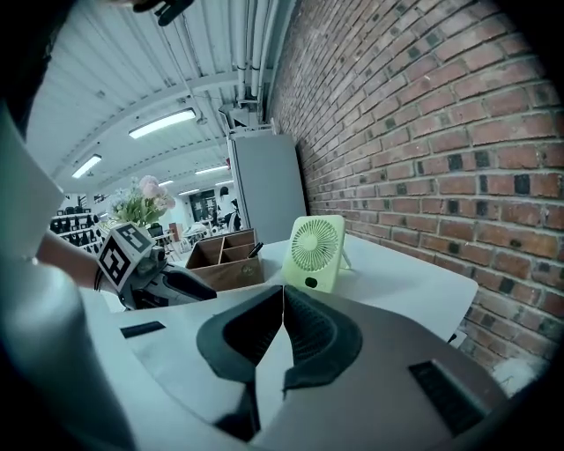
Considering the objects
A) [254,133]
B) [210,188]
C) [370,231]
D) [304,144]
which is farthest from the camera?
[210,188]

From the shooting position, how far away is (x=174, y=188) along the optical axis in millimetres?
3812

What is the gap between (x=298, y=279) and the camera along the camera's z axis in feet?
0.871

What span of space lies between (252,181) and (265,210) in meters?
0.255

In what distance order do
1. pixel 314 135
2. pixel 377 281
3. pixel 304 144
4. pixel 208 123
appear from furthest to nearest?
pixel 208 123 → pixel 304 144 → pixel 314 135 → pixel 377 281

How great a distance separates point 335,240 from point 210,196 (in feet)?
15.154

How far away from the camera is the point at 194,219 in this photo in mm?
4077

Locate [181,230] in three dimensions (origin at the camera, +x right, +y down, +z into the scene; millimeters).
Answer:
(-3537, 297, 4005)

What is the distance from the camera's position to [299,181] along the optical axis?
1.099 metres

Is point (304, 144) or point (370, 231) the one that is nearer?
point (370, 231)

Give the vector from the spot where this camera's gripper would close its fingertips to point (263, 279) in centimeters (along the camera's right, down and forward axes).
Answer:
(-3.9, 9.1, 21.0)

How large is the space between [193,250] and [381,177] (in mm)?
706

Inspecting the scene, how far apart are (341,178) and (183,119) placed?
2.496m

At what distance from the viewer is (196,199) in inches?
156.81

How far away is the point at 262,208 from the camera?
1.061m

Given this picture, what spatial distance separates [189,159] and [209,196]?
1359 millimetres

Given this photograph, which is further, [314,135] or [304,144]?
[304,144]

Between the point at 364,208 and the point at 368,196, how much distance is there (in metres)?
0.064

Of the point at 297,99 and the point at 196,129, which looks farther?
the point at 196,129

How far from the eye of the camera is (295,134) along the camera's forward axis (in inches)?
44.59

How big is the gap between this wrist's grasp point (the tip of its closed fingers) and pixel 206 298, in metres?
0.184

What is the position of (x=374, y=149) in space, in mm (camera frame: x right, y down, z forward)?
(365, -290, 433)

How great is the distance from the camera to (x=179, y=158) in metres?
3.178

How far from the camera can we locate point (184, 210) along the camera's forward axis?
398.2cm

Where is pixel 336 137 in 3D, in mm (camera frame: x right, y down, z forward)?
(294, -461, 633)

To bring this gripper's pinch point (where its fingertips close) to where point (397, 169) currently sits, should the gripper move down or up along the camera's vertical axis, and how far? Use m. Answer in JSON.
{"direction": "up", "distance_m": 0.235}

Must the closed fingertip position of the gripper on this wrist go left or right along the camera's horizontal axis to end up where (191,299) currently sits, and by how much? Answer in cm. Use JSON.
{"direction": "left", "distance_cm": 13.5}
